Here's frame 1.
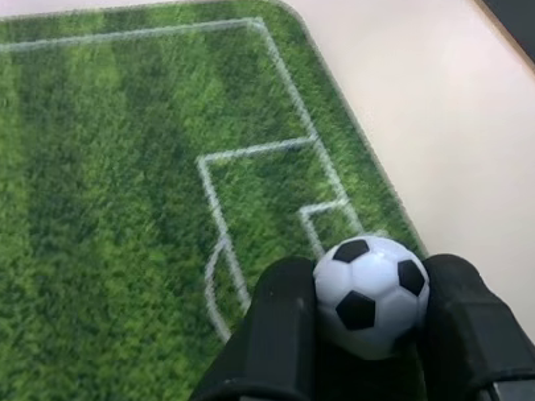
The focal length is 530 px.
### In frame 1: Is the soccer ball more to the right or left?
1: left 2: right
2

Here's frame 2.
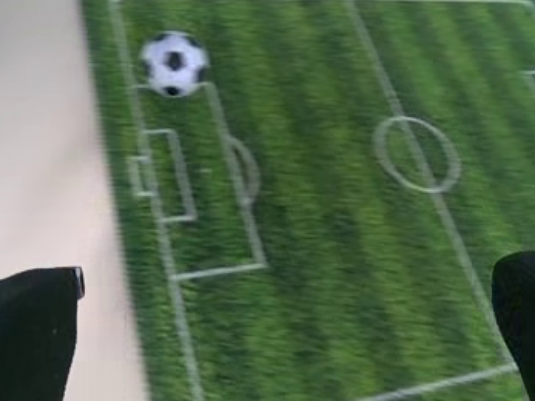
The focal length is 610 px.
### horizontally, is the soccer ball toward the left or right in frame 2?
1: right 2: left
2

